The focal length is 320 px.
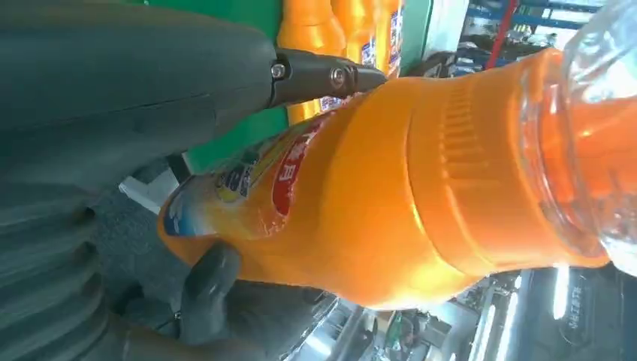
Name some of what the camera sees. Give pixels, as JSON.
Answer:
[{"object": "bottle", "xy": [391, 195]}]

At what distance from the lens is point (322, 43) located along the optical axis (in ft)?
1.114
